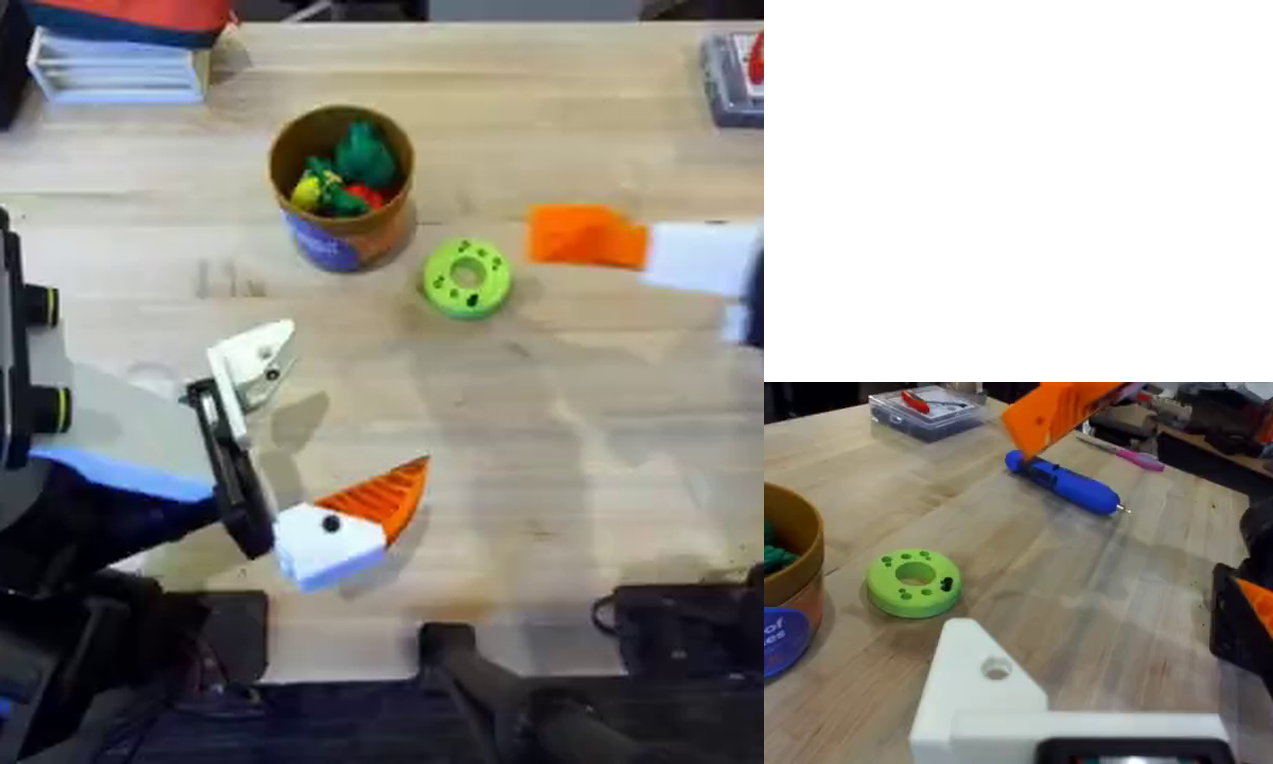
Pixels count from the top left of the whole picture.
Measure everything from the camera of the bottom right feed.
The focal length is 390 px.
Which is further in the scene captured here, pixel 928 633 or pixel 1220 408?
pixel 1220 408

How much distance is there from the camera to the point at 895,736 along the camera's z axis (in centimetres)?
27.8

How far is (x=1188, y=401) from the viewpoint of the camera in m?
1.93

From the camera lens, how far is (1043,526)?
1.817 ft

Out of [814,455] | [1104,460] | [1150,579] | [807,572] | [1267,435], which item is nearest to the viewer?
[807,572]

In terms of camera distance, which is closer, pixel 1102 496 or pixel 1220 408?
pixel 1102 496

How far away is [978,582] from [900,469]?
0.27 metres

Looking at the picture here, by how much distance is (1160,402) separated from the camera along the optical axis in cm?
184.9

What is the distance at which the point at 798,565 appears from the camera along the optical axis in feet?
0.83

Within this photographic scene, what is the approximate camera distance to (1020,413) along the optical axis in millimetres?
290

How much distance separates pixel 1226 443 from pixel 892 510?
179.1 centimetres

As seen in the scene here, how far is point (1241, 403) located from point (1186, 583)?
180.6cm

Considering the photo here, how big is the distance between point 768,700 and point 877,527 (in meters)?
0.24

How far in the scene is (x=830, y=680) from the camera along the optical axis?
0.996ft

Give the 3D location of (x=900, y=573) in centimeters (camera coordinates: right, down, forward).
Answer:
(-11.8, 0.1, 39.6)

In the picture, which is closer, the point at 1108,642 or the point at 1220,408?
the point at 1108,642

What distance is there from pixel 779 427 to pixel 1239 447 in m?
1.88

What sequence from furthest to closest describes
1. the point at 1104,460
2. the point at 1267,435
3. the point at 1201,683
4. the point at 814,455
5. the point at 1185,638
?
the point at 1267,435 → the point at 1104,460 → the point at 814,455 → the point at 1185,638 → the point at 1201,683

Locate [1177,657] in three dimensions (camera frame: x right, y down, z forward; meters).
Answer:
(0.170, 0.090, 0.399)

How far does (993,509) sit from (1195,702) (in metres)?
0.36

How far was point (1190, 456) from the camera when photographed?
1.82 m

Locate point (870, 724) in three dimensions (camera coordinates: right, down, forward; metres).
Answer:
(-0.105, 0.108, 0.282)

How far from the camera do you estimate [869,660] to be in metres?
0.32
